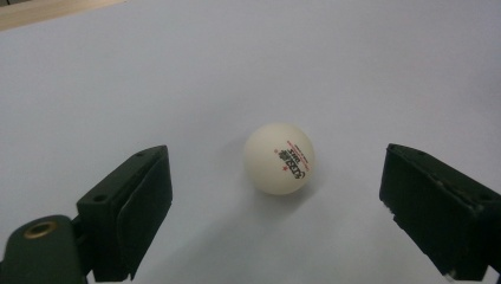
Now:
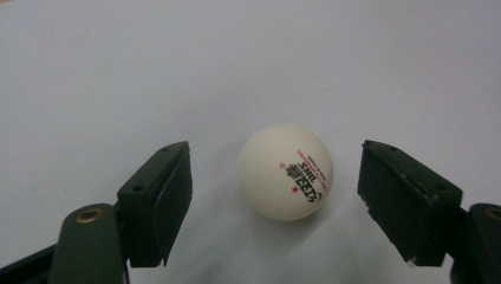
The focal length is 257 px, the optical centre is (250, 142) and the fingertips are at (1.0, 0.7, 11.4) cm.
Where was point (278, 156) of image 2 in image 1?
[273, 145]
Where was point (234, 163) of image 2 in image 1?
[236, 159]
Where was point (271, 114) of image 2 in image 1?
[268, 116]
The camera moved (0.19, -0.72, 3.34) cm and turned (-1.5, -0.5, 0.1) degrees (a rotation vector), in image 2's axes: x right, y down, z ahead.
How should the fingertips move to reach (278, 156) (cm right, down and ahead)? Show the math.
In image 1: (273, 145)
Lens distortion: small
With the camera's turn undone = (273, 145) rotated by (1.5, 0.5, -0.1) degrees = (275, 138)
Disparity in y = 138 - 156 = -18 px
Pixels from centre = 138 - 142 = -4 px
Depth = (focal length * move down - pixels from centre * move ahead) / disparity = (257 * (-0.72) - (-4) * 3.34) / (-18) = (-185.04 - (-13.36)) / (-18) = -171.68 / (-18) = 9.5 cm
Right of the camera = (x - centre x) * depth / focal length = (278 - 250) * 9.5 / 257 = 1.0 cm
Down from the camera = (y - centre y) * depth / focal length = (156 - 142) * 9.5 / 257 = 0.5 cm
From the fingertips = (right, down, depth) - fingertips = (1.0, 0.5, 9.5) - (1.0, 0.7, 11.4) = (0.0, -0.2, -1.9) cm
Between the fingers? yes
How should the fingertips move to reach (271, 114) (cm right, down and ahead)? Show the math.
In image 1: (268, 116)
Lens distortion: small
With the camera's turn undone = (268, 116) rotated by (1.5, 0.5, -0.1) degrees = (270, 109)
Disparity in y = 109 - 114 = -5 px, too small to triangulate
Estimated depth ~ 15.4 cm
Right of the camera = (x - centre x) * depth / focal length = (271 - 250) * 15.4 / 257 = 1.3 cm
Down from the camera = (y - centre y) * depth / focal length = (114 - 142) * 15.4 / 257 = -1.7 cm
From the fingertips = (right, down, depth) - fingertips = (1.3, -1.7, 15.4) - (1.0, 0.7, 11.4) = (0.3, -2.4, 4.0) cm
Between the fingers? no
